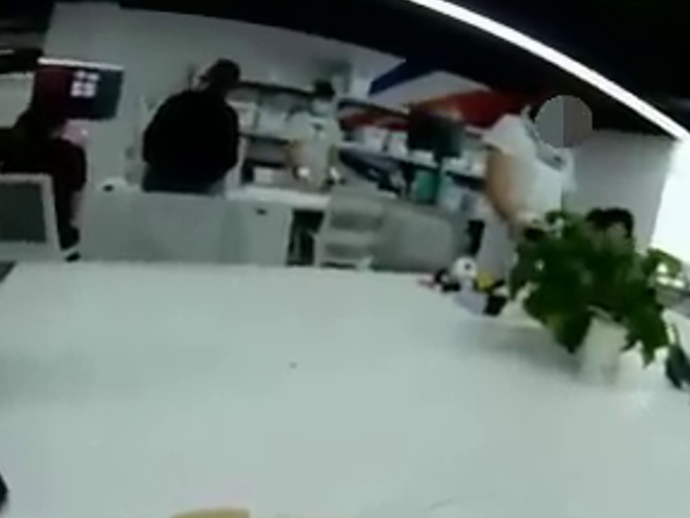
Check whether the distance from the camera to the spot at pixel (590,471) exceeds 16 in.
Answer: Yes
Check whether the distance from the camera to the spot at pixel (536,278) exceeds 72 in.
Answer: No
Check whether the distance from the camera to the spot at pixel (674,182) exceeds 100 in.
Answer: Yes
Check whether the distance from the camera to the spot at pixel (335,294) exceeds 110 in.
Answer: No
Check whether the distance from the camera to the spot at pixel (118,156) exceeds 84 in.
Answer: Yes
